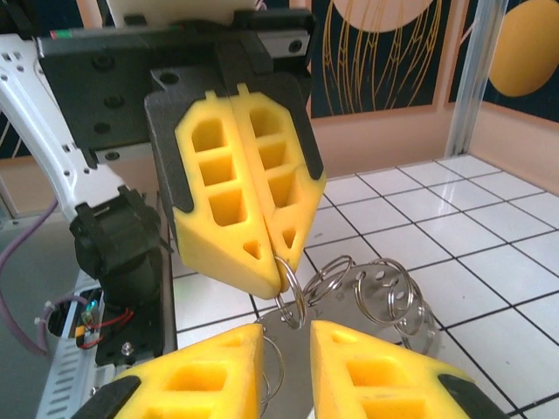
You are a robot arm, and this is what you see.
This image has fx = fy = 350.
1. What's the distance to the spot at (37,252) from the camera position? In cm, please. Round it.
55 cm
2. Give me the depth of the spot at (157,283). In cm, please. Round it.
45 cm
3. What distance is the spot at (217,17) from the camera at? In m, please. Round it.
0.13 m
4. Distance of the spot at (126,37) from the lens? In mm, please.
109 mm
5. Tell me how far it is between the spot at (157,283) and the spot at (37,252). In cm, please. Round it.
26 cm
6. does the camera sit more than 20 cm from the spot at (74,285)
Yes
